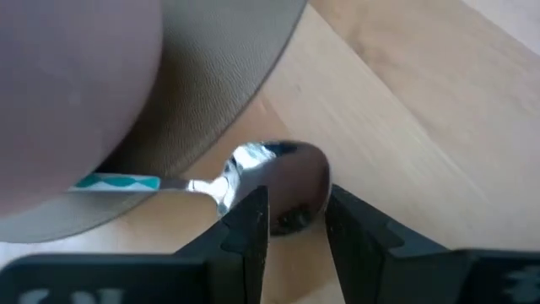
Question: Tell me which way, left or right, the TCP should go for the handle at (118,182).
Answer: Looks like left.

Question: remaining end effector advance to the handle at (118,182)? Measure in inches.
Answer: 1.2 inches.

